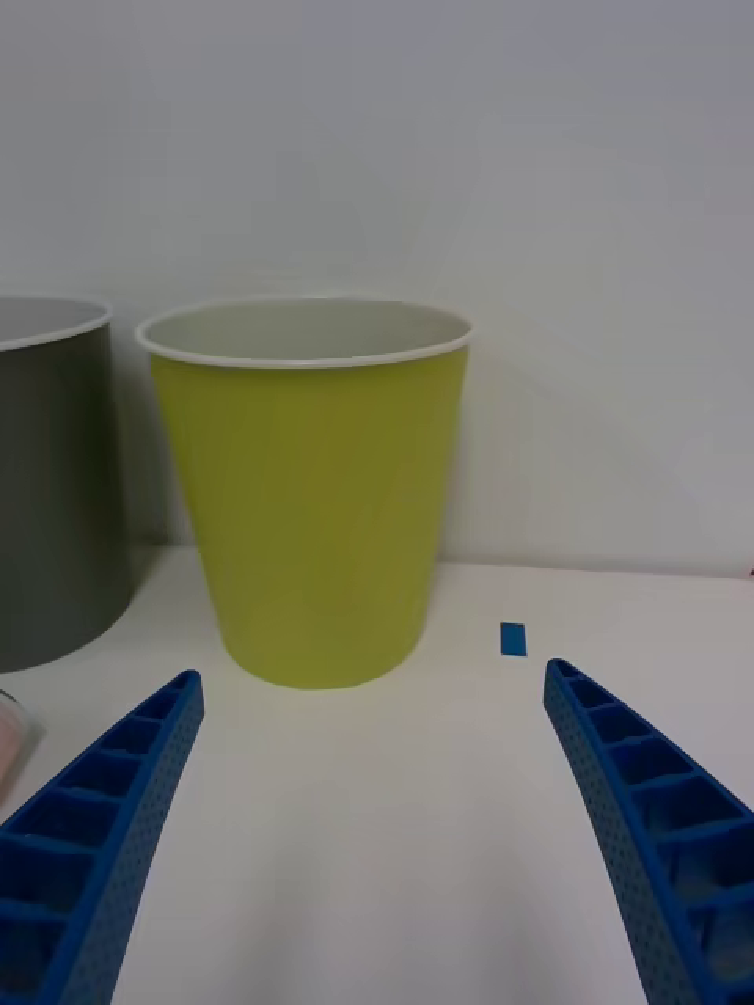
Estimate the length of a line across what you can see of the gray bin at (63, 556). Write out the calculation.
Actual size ≈ 25.6 cm
Edge pixels: (65, 300), (65, 652)
Apparent size = 652 − 300 = 352 px
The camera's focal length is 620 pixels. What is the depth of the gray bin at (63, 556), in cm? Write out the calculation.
Depth = focal length × actual size / apparent size = 620 × 25.6 / 352 = 45.1 cm
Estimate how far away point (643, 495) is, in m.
0.52
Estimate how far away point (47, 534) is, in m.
0.40
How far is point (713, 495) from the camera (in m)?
0.51
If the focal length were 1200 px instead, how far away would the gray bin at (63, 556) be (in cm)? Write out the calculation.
Depth = focal length × actual size / apparent size = 1200 × 25.6 / 352 = 87.3 cm
